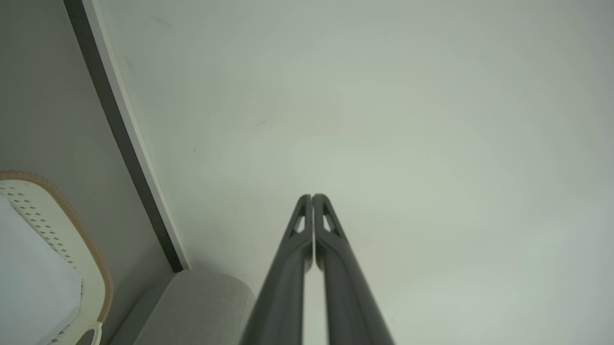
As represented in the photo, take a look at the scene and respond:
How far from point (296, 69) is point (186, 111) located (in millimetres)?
274

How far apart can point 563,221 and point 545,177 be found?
19.5 centimetres

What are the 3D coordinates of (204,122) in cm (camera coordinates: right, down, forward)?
(-24.6, -14.2, 55.5)

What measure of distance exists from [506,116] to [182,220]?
908 millimetres

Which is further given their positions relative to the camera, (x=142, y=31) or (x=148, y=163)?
(x=148, y=163)

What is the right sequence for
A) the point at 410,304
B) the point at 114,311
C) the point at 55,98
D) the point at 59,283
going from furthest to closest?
the point at 410,304, the point at 114,311, the point at 55,98, the point at 59,283

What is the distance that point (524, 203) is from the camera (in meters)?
0.637

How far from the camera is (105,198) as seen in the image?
1.823 ft

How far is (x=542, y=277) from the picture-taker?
0.773 m

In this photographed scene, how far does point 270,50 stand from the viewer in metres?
0.475

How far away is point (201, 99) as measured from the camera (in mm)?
528

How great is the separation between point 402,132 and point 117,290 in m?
0.824

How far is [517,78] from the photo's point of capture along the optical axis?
486 millimetres

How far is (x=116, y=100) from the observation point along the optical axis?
20.57 inches

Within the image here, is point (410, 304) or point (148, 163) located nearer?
point (148, 163)

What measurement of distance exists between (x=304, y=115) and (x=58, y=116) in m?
0.499

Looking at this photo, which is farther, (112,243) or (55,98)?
(112,243)

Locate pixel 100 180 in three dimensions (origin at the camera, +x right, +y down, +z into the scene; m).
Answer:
(-0.493, -0.003, 0.539)

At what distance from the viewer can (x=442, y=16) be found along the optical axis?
43.8 centimetres

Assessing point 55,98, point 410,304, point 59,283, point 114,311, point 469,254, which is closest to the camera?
point 59,283

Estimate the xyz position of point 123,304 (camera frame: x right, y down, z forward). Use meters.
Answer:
(-0.495, 0.332, 0.608)

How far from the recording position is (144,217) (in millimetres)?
685

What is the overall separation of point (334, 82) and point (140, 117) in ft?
1.533
